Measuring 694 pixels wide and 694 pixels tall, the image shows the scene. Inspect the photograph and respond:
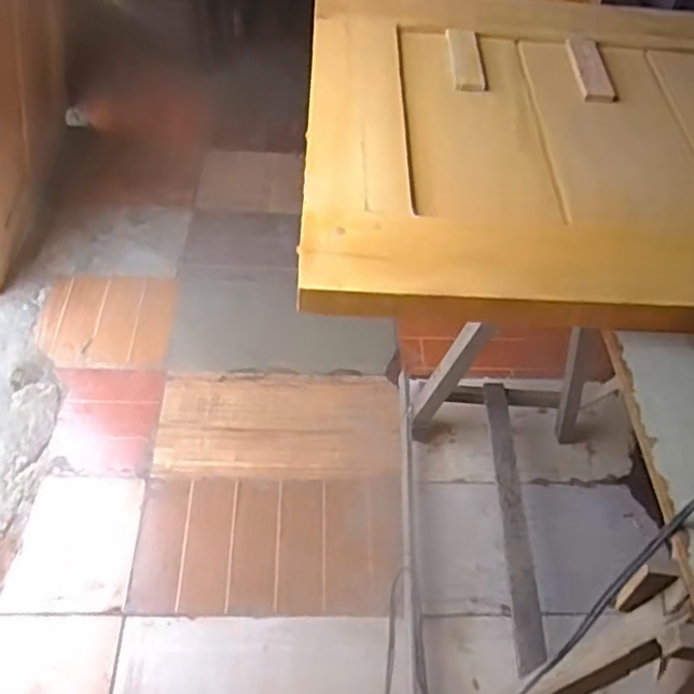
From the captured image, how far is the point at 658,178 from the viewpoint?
33.30 inches

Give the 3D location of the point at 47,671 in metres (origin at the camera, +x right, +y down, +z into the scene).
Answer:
(-0.581, 0.631, 1.303)

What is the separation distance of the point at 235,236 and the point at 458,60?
3.829 feet

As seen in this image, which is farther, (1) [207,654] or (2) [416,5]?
(1) [207,654]

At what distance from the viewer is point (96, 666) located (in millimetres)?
1317

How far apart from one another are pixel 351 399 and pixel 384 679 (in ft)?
2.116

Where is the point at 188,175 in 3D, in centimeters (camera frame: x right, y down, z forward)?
(-51.3, -55.5, 216.5)

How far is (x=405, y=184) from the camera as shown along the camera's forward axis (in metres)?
0.807

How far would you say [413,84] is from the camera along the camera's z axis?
94.1 cm

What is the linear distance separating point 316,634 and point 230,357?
2.395ft

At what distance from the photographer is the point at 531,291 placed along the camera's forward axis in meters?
0.739

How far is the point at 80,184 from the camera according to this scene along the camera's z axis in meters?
2.080

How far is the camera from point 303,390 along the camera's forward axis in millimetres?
1707

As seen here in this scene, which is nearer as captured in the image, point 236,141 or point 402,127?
point 402,127

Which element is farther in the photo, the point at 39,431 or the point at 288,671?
the point at 39,431

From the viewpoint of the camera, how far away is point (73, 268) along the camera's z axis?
1.944m

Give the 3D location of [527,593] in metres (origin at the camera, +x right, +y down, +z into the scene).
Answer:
(0.343, 0.468, 1.274)

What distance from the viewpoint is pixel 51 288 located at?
189.9cm

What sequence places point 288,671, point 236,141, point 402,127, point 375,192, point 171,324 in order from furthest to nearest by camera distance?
point 236,141 → point 171,324 → point 288,671 → point 402,127 → point 375,192

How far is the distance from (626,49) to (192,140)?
5.151ft

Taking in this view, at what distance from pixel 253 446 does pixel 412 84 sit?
963 millimetres

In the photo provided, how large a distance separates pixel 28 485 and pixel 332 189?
113.8cm

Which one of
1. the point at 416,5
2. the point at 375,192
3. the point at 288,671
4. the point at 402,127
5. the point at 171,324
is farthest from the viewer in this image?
the point at 171,324
